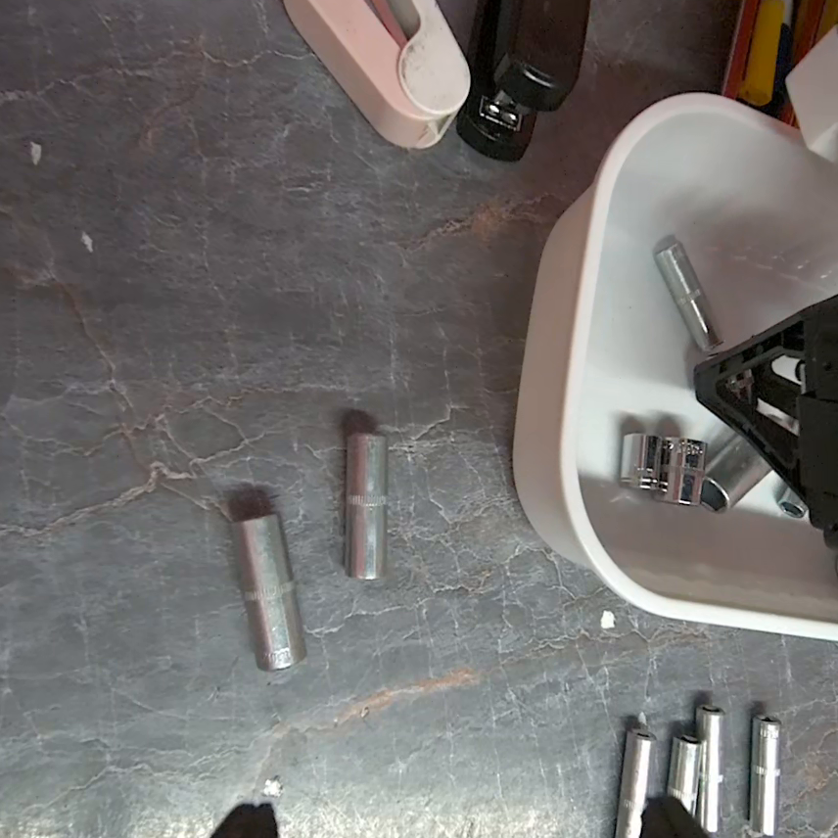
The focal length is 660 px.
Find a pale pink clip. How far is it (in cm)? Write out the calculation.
Position in the image: (378, 37)
Endpoints: (331, 74), (442, 13)
Apparent size = sqrt((442 - 331)^2 + (74 - 13)^2) = 127 px
Real size: about 4.3 cm
Depth = focal length * real size / apparent size = 660 * 4.3 / 127 = 22.3 cm
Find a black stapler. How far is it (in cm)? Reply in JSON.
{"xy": [524, 20], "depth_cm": 22.3}
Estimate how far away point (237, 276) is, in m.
0.231
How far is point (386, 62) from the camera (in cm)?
22.7
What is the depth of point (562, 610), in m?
0.271
